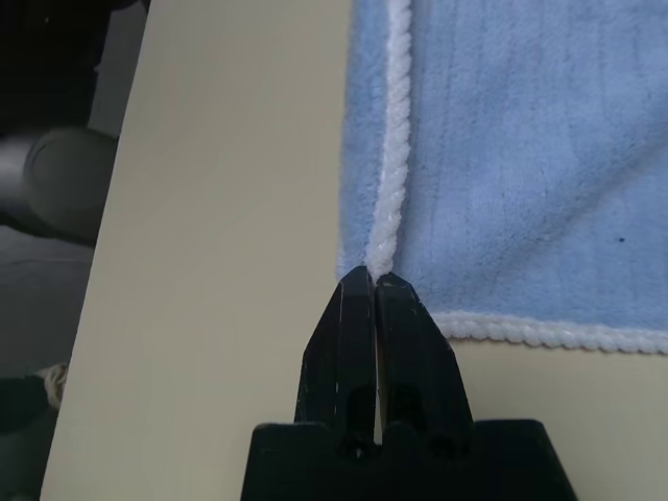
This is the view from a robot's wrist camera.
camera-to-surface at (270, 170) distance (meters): 0.173
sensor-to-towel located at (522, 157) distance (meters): 0.151
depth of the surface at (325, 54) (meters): 0.180
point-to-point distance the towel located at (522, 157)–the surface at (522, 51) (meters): 0.043
